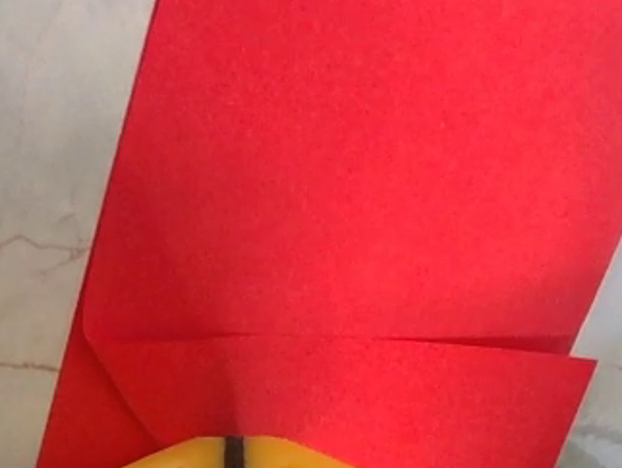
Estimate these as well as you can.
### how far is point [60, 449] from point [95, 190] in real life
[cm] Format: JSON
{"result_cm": 2.8}

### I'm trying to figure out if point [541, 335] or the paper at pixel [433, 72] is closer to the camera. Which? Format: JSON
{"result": "paper at pixel [433, 72]"}

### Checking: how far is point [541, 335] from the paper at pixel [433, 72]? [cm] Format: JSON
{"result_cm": 5.8}

